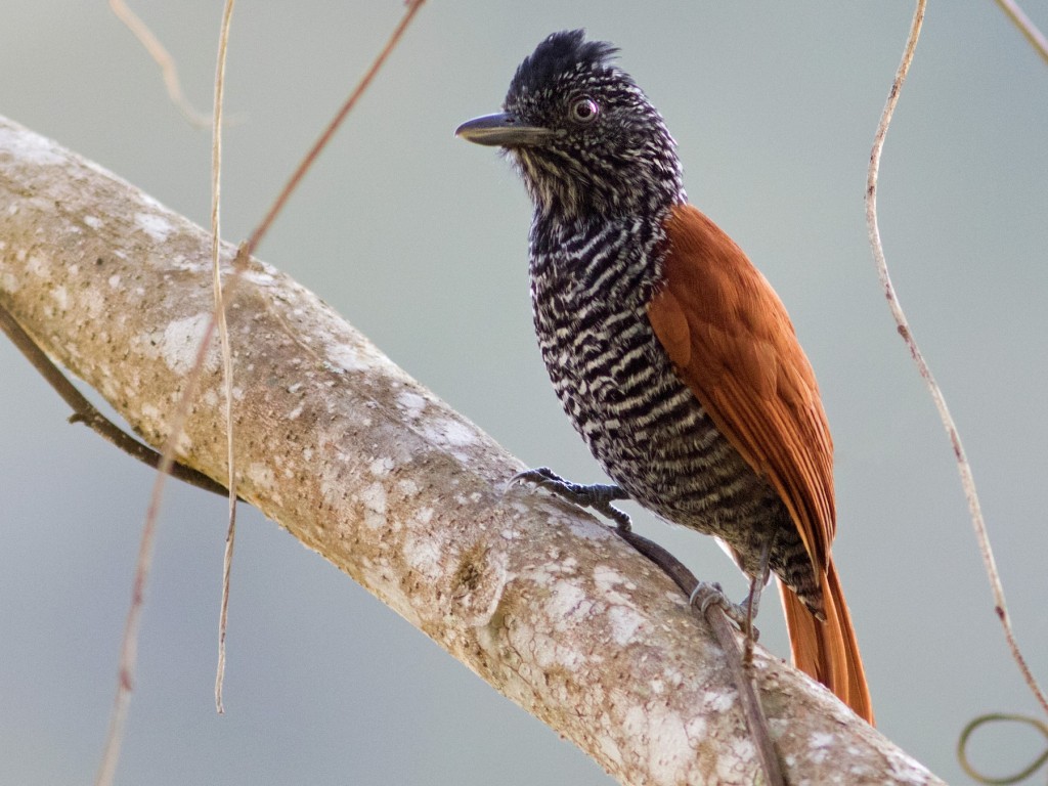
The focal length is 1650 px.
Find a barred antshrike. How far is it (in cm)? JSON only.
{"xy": [670, 345], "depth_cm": 30.8}
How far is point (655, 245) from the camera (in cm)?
32.1
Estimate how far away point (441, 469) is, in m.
0.29
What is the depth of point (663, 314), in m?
0.31
